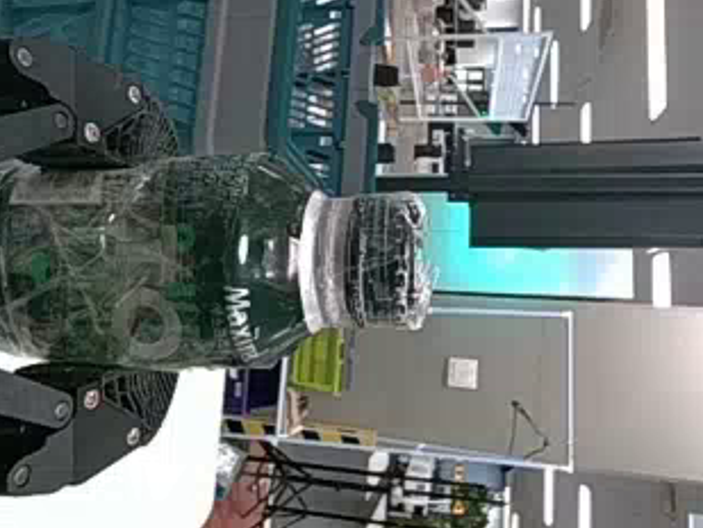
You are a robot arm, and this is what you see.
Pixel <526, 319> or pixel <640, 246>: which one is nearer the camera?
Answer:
pixel <640, 246>
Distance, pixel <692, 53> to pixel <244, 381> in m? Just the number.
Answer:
3.95
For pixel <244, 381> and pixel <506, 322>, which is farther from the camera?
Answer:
pixel <506, 322>
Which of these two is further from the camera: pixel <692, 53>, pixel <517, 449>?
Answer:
pixel <692, 53>
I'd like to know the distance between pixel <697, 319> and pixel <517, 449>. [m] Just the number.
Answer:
0.90
